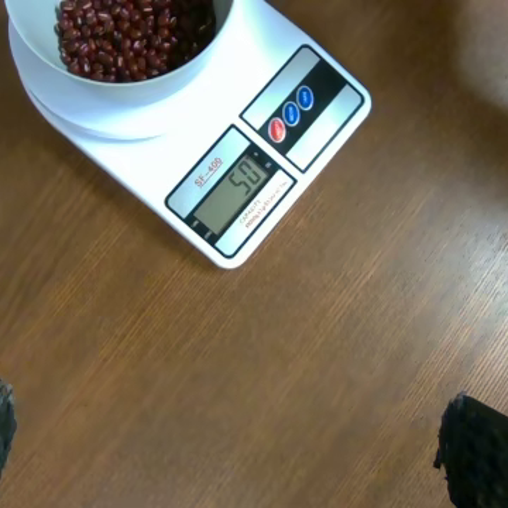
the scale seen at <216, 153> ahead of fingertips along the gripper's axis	0.217 metres.
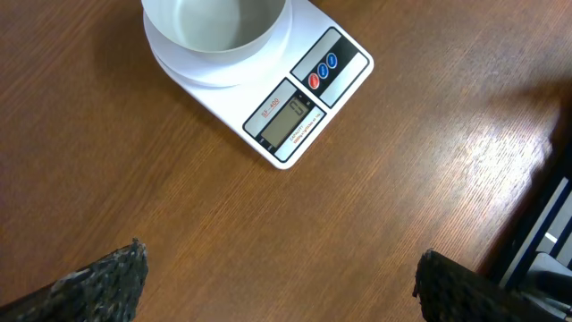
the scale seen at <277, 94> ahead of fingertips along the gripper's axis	0.217 metres.
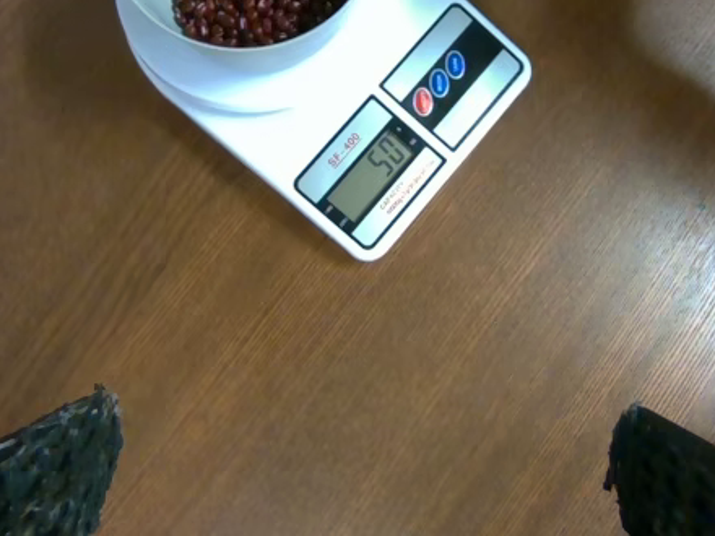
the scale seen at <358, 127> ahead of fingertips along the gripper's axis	0.218 metres.
